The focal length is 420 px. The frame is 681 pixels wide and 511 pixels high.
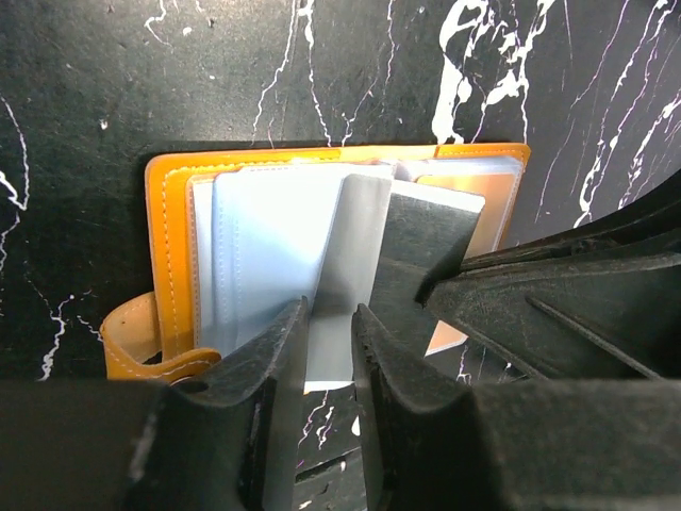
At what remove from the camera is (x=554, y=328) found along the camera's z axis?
144 millimetres

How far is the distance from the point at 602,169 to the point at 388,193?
0.176 m

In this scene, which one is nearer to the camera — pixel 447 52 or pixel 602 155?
pixel 447 52

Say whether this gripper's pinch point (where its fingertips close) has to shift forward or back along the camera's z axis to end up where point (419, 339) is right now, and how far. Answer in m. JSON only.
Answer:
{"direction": "forward", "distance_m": 0.029}

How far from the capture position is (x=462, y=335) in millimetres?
207

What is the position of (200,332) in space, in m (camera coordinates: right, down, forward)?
(-0.040, 0.022, 0.125)

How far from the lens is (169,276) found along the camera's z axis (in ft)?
0.368

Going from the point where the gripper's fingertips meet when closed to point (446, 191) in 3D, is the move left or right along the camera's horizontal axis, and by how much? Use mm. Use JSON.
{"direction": "right", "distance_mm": 40}

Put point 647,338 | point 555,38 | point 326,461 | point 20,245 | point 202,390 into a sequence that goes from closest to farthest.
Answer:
point 202,390 → point 20,245 → point 647,338 → point 555,38 → point 326,461

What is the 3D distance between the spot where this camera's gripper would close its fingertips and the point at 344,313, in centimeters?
0.8

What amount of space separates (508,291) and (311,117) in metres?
0.088

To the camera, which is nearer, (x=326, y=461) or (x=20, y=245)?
(x=20, y=245)

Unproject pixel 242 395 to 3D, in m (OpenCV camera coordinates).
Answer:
(-0.015, 0.023, 0.069)

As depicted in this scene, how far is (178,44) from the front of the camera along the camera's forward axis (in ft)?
0.320

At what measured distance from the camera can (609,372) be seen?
143 mm

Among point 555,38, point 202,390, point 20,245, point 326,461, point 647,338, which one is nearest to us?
point 202,390

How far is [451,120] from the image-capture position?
0.514 ft

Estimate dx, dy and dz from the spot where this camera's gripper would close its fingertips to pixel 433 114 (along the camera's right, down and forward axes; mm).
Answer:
(38, -71, 1)

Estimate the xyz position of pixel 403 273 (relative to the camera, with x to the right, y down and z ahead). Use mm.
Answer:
(26, 5, 154)

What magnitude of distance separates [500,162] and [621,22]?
97 millimetres

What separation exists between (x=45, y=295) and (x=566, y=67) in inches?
8.35

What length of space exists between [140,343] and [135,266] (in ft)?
0.070

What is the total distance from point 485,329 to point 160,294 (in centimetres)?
11.0

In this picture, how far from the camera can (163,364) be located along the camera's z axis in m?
0.095

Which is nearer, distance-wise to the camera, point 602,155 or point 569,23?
point 569,23

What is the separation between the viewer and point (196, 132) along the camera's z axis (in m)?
0.109

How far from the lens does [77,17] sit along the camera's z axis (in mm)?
86
